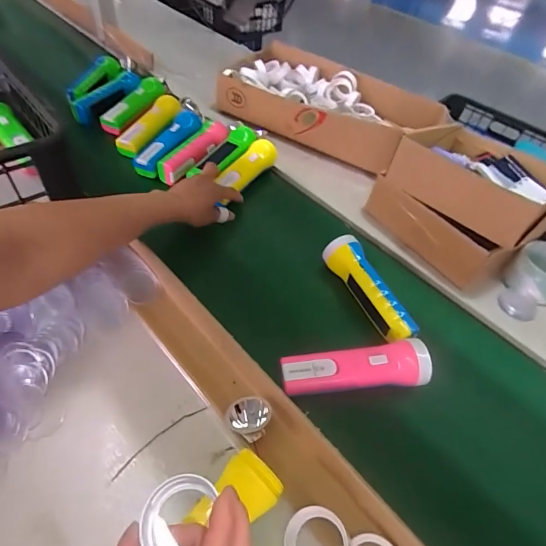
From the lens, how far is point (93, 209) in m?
0.372

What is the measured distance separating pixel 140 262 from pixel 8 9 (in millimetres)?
1082

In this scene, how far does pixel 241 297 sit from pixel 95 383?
0.223m

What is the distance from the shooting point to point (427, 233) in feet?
1.879

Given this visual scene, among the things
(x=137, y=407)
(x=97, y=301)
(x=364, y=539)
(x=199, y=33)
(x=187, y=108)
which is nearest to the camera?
(x=364, y=539)

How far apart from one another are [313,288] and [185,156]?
0.308 m

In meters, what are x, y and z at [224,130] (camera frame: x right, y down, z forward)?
(-0.087, -0.253, 0.680)

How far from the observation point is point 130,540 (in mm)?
222

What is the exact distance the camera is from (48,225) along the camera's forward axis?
326 millimetres

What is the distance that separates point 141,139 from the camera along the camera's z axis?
0.655 metres

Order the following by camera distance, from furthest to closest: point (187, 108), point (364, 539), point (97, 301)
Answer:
point (187, 108) > point (97, 301) > point (364, 539)

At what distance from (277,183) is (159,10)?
794 millimetres

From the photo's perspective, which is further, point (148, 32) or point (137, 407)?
point (148, 32)

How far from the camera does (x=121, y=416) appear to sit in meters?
0.372

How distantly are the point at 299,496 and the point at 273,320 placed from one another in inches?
9.14

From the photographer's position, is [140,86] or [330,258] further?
[140,86]

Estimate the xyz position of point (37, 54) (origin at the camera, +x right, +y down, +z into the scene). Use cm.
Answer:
(-67.6, -62.5, 109.2)

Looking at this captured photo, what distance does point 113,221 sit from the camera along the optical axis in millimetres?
380

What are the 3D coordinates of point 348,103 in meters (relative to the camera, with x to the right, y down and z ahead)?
(0.160, -0.357, 0.823)

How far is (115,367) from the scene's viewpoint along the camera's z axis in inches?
15.68

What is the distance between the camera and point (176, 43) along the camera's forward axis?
1.140m

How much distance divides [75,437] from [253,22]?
1.870m
